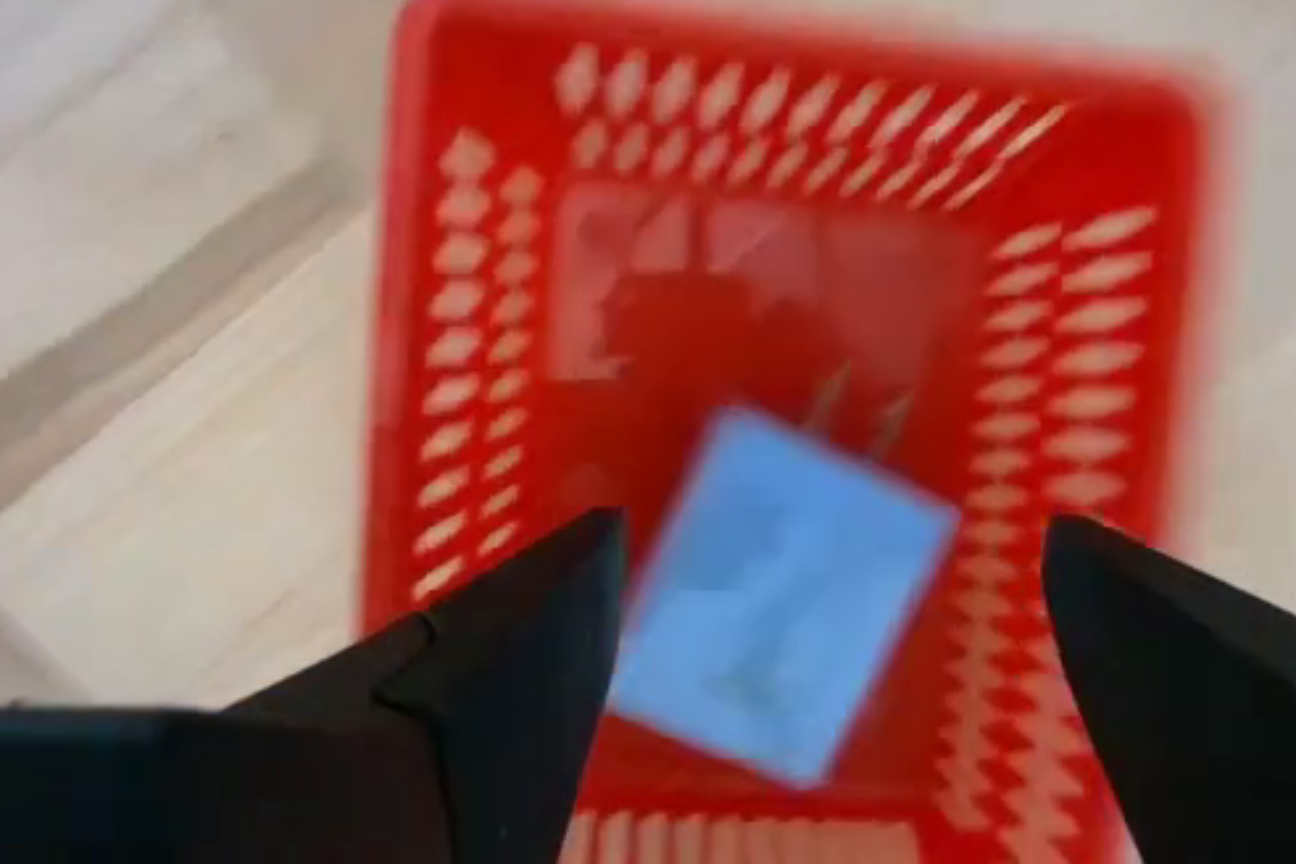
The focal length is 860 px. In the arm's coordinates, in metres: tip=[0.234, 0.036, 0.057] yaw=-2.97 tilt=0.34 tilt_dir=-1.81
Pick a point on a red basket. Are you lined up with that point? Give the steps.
Red basket: pixel (965, 180)
Where the gripper would land: (782, 502)
Error right in the picture: about 0.036 m
Error up in the picture: about 0.058 m
Picture right, in the arm's axes = (cos(yaw), sin(yaw)) = (cos(-2.97), sin(-2.97)) = (-0.985, -0.171)
Picture up, in the arm's axes = (-sin(yaw), cos(yaw)) = (0.171, -0.985)
Move = error right * picture right + error up * picture up = 0.036 * (-0.985, -0.171) + 0.058 * (0.171, -0.985) = (-0.026, -0.063) m
Target = tip + move = (0.234, 0.036) + (-0.026, -0.063) = (0.208, -0.027) m
Length of the move = sqrt((-0.026)^2 + (-0.063)^2) = 0.068 m
Lined up (within 0.02 m)? 0.068 >= 0.02, so no
